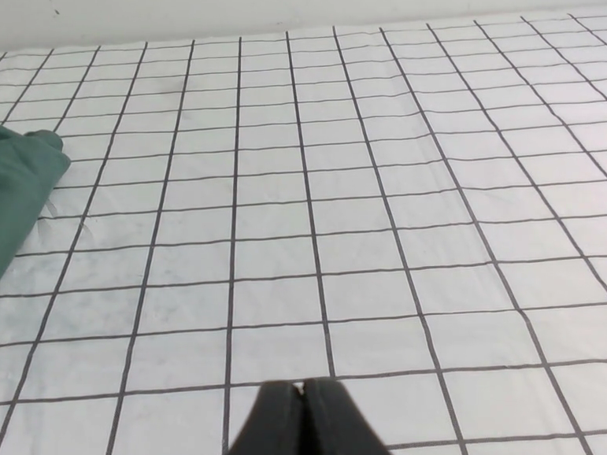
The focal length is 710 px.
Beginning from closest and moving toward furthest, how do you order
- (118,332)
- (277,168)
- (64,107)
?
(118,332) < (277,168) < (64,107)

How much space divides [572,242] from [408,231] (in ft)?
0.303

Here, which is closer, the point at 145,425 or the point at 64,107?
the point at 145,425

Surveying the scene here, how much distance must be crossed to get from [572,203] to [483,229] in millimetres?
65

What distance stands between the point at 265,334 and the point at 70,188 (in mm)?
209

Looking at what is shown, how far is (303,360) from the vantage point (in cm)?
34.0

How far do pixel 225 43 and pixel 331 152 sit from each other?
0.259 meters

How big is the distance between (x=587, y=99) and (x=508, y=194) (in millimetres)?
167

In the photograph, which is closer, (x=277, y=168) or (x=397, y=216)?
(x=397, y=216)

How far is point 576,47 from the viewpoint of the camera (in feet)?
2.205

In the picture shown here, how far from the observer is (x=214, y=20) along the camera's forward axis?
74.2 centimetres

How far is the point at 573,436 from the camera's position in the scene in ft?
0.986

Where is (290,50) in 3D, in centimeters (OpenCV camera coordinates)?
(-1.2, -17.1, 69.8)

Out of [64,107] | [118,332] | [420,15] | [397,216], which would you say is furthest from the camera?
[420,15]

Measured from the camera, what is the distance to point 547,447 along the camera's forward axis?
11.63 inches

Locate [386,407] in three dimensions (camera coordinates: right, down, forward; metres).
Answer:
(0.036, 0.079, 0.314)

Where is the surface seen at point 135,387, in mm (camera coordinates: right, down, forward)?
(-78, 75, 330)

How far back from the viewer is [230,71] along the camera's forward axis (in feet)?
2.165

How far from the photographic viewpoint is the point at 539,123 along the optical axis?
54.9cm

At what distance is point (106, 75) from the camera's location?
26.14 inches

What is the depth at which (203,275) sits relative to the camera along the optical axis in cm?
40.2

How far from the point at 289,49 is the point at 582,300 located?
16.59 inches
